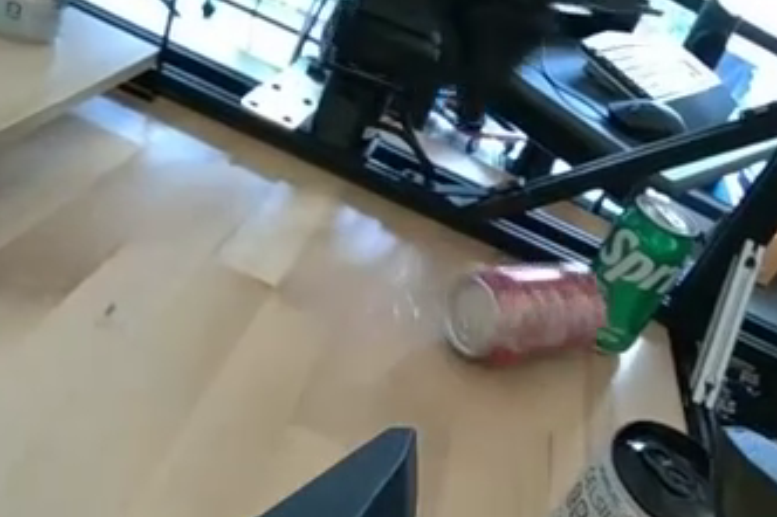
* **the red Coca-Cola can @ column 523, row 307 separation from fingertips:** 41.7 cm
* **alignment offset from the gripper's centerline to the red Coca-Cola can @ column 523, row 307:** 1.0 cm to the right / 11.2 cm down
